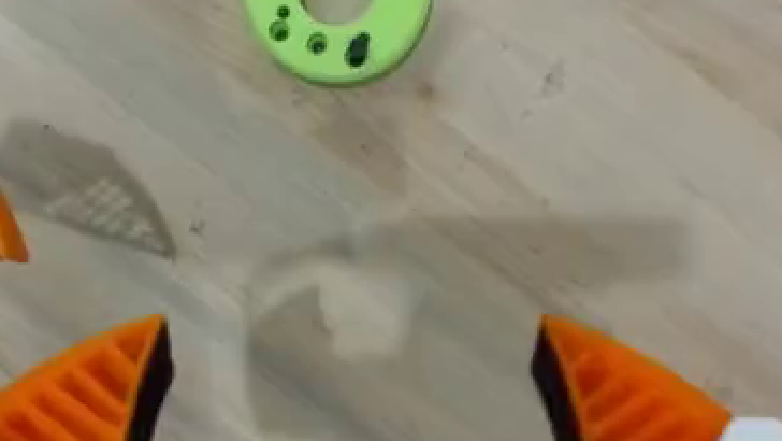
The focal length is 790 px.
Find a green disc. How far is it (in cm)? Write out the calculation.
Location: (349, 52)
Opposite edges: (248, 9), (428, 9)
Size in the image = 428 - 248 = 180 px
Physical size ≈ 8.6 cm
Depth = focal length · physical size / size in the image = 790 · 8.6 / 180 = 37.7 cm
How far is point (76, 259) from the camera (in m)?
0.412
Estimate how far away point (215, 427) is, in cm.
41.8
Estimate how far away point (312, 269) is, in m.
0.406
